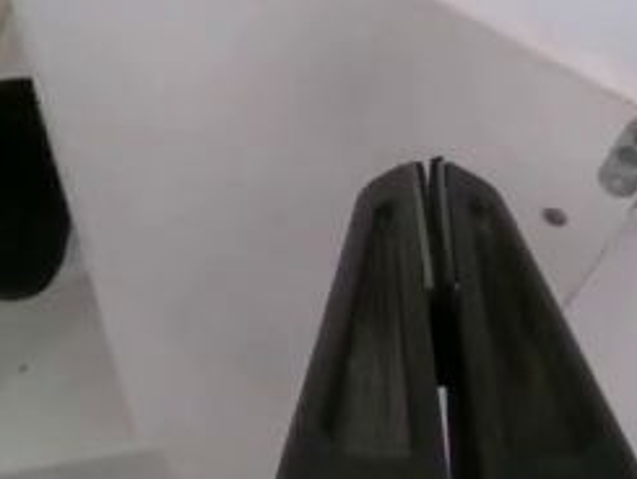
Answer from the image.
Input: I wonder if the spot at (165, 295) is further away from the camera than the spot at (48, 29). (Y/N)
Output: Y
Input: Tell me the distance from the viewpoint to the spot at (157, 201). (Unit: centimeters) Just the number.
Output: 44.6
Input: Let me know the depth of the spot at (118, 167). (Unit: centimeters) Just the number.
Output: 44.4
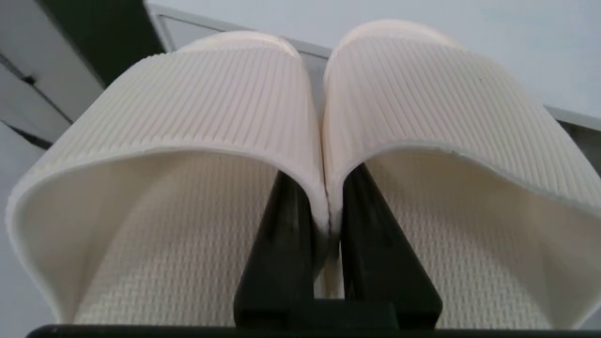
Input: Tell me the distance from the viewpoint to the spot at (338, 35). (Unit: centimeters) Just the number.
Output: 35.9
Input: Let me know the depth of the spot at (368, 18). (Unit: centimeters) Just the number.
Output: 37.2
